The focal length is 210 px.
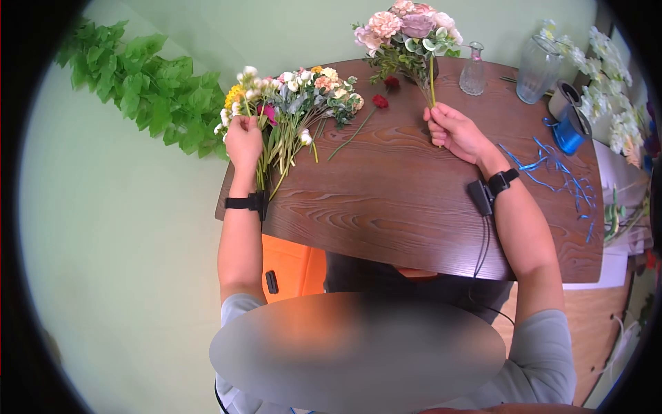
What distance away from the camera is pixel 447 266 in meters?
0.370

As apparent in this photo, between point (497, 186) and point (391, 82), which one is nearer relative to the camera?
point (497, 186)

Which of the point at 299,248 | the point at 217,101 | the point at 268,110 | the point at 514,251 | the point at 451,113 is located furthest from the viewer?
the point at 299,248

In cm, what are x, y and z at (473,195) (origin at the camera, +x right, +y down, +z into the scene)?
(25.2, -1.9, 35.6)

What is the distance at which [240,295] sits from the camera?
30.5cm

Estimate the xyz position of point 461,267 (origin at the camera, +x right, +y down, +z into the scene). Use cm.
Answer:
(23.4, 12.4, 36.1)

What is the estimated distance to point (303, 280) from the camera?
907 mm

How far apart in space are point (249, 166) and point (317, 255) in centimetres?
63.2

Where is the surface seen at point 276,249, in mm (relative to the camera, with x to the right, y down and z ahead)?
(-307, 199, 924)

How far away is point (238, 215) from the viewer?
0.376m

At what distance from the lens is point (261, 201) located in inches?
17.37

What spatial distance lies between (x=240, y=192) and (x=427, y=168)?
0.387m

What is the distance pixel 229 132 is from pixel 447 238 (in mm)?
498

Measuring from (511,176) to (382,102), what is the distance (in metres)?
0.342

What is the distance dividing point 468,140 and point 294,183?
420 millimetres

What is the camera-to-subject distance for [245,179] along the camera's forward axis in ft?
1.257

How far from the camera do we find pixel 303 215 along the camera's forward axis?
0.507 metres

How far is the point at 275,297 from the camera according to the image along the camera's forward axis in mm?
885

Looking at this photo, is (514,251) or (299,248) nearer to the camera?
(514,251)

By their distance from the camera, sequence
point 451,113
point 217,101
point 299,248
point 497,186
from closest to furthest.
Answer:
point 497,186, point 451,113, point 217,101, point 299,248

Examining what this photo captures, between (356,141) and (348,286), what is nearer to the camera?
(356,141)

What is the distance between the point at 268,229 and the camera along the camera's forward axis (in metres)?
0.545

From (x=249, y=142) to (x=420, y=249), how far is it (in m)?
0.402
